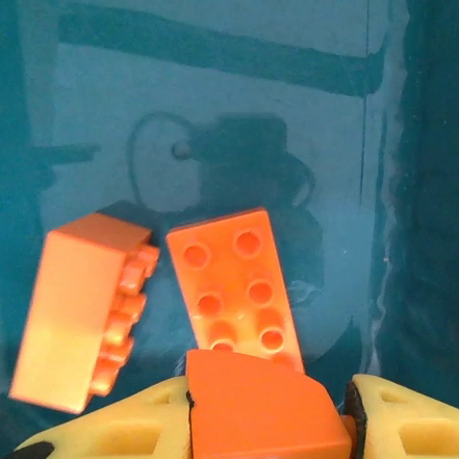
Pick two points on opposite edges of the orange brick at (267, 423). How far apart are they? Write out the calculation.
Real size ≈ 2.8 cm
Endpoints: (189, 423), (341, 423)
Size in pixels = 341 − 189 = 152 px
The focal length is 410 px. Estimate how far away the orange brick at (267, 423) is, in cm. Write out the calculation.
Distance from the camera = focal length × real size ÷ size in pixels = 410 × 2.8 ÷ 152 = 7.6 cm
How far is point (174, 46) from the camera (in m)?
0.120
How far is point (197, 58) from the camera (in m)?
0.121
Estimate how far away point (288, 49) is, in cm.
12.2
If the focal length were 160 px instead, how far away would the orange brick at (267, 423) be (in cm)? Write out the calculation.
Distance from the camera = focal length × real size ÷ size in pixels = 160 × 2.8 ÷ 152 = 2.9 cm
